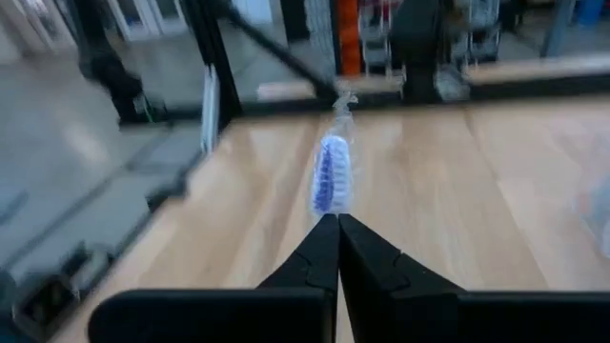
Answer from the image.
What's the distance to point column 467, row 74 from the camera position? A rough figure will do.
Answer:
0.57 meters, roughly.
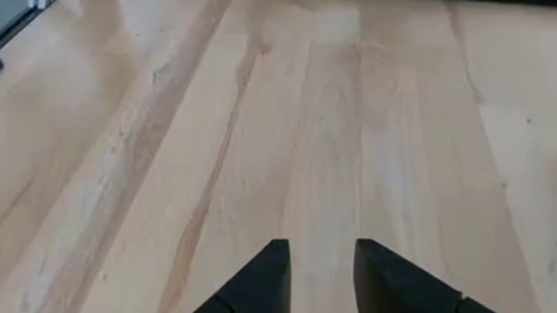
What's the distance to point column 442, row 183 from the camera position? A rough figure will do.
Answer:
0.30 meters, roughly.
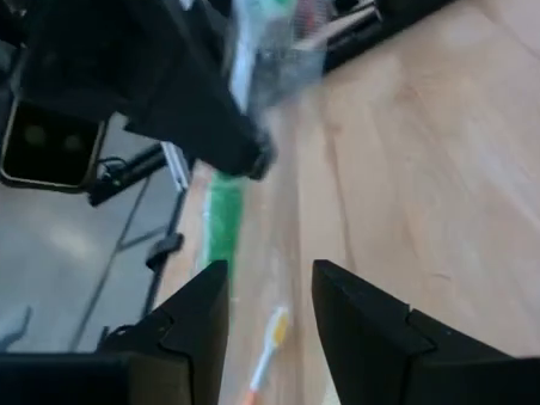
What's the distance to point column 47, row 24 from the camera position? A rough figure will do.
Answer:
0.11 meters, roughly.
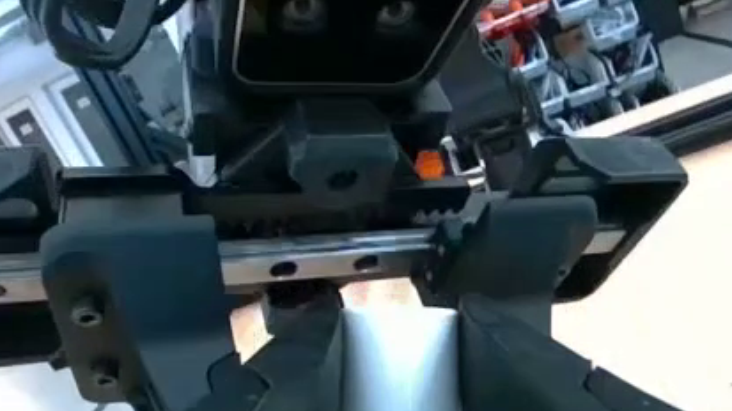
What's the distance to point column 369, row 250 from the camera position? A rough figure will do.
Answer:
0.13 meters, roughly.
